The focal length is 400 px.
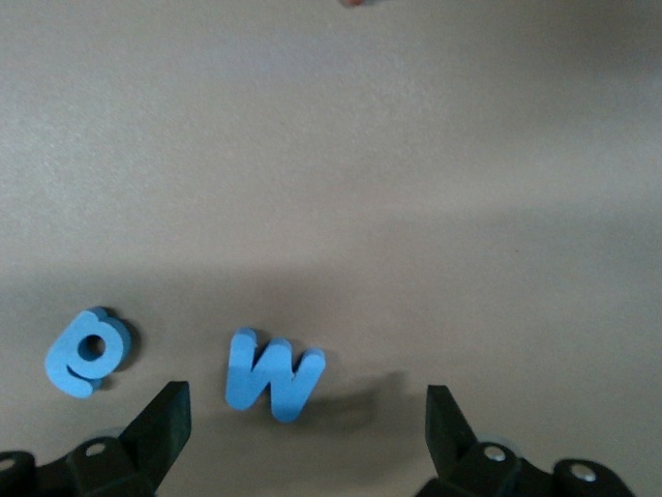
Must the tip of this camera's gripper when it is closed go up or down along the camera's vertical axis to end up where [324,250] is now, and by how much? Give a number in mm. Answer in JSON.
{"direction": "up", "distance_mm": 63}

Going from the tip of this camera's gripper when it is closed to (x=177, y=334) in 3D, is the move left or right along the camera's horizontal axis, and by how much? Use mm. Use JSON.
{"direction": "left", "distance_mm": 53}

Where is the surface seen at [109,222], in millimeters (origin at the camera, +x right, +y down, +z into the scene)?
(-87, -12, 154)

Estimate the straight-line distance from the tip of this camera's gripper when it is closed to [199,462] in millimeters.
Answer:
54

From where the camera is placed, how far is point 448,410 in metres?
0.128

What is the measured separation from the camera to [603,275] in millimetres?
171

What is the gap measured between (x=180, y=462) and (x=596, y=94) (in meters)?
0.230

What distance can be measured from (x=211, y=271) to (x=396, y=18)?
0.121 metres

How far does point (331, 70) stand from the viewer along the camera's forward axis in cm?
15.3

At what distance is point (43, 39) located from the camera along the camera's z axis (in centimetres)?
14.4

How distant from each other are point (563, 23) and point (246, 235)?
150 millimetres

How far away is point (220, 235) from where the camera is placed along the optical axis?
15.8 cm

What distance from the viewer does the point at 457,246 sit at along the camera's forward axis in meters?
0.165

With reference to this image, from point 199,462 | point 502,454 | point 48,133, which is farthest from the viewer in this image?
point 199,462

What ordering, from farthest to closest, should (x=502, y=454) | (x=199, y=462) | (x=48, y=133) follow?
1. (x=199, y=462)
2. (x=48, y=133)
3. (x=502, y=454)

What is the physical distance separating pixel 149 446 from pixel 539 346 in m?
0.155

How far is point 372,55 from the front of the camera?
153 millimetres

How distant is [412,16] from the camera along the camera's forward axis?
0.499 ft

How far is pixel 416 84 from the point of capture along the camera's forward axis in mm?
155

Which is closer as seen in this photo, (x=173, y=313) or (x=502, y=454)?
(x=502, y=454)

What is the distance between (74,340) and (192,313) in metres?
0.044

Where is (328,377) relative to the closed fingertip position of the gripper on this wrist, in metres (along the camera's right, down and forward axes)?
(0.008, -0.010, 0.004)

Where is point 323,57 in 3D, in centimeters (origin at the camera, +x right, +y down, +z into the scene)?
(-0.4, -7.4, 15.2)

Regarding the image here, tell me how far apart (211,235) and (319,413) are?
87 mm

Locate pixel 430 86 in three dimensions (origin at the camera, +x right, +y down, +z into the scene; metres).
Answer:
(0.038, -0.065, 0.156)
